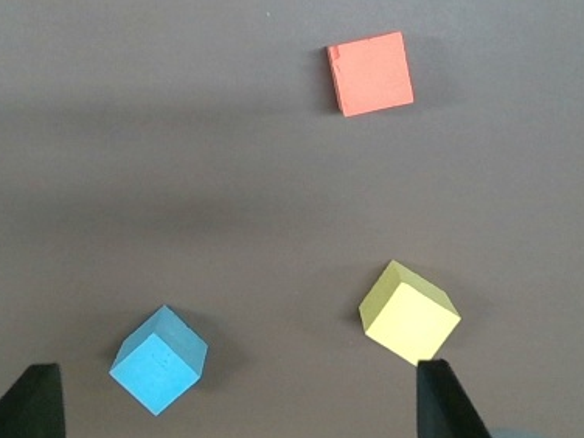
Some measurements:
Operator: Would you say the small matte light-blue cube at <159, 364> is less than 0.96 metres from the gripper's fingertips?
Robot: yes
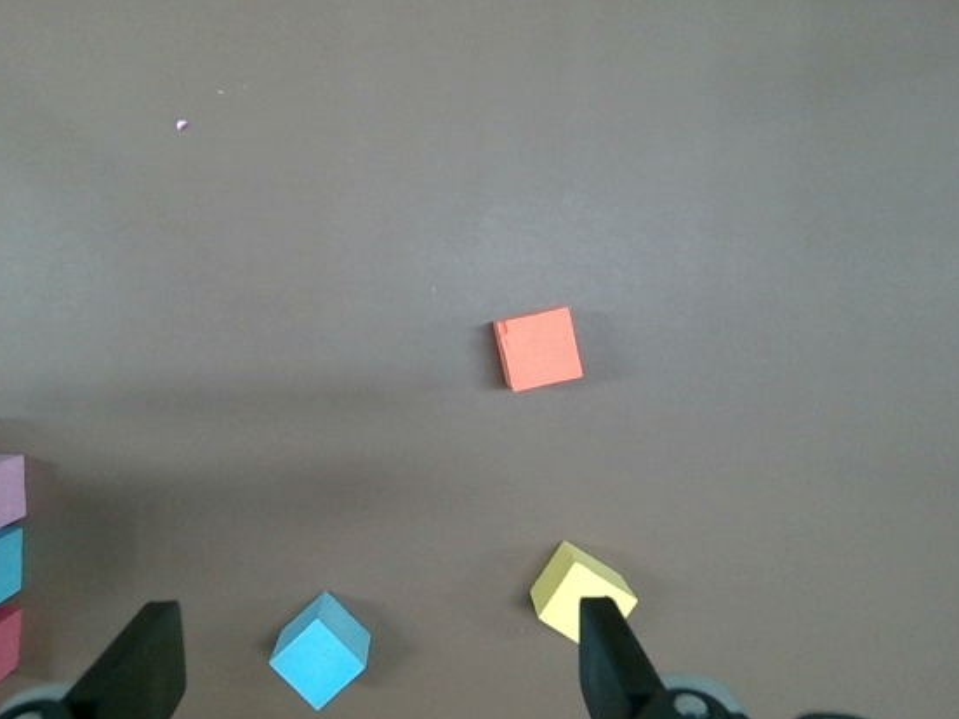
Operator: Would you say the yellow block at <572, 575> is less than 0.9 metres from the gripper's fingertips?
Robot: yes
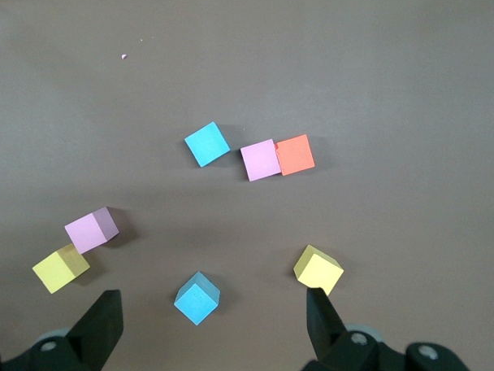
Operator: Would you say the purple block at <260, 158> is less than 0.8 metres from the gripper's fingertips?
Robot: yes
